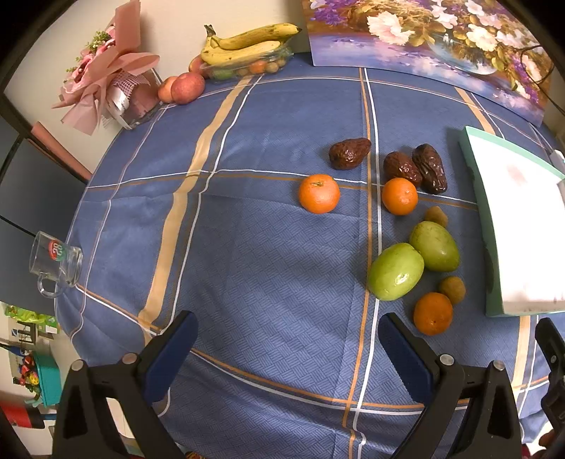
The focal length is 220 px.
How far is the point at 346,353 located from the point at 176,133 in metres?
0.414

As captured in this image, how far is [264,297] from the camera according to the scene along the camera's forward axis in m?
0.192

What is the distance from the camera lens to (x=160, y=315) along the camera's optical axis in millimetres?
207

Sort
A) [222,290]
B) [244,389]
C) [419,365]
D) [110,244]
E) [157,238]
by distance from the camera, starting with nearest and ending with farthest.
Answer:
[419,365]
[244,389]
[222,290]
[157,238]
[110,244]

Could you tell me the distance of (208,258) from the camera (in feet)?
0.711

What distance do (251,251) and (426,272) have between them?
0.169m

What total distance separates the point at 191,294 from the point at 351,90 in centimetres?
35.9

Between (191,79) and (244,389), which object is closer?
(244,389)

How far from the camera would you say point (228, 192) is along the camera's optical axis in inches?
9.40

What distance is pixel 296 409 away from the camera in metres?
0.150

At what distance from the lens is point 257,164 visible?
0.798 feet

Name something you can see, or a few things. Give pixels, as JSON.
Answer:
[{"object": "pink bouquet", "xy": [113, 81]}, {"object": "glass mug", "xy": [57, 261]}]

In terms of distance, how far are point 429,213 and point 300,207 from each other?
129mm

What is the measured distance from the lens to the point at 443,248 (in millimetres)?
142

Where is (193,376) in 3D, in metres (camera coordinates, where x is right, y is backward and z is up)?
(-0.092, -0.175, -0.129)

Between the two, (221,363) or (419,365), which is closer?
(419,365)

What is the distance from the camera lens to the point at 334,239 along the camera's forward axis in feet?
0.644

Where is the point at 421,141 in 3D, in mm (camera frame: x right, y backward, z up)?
(171, -209, 133)
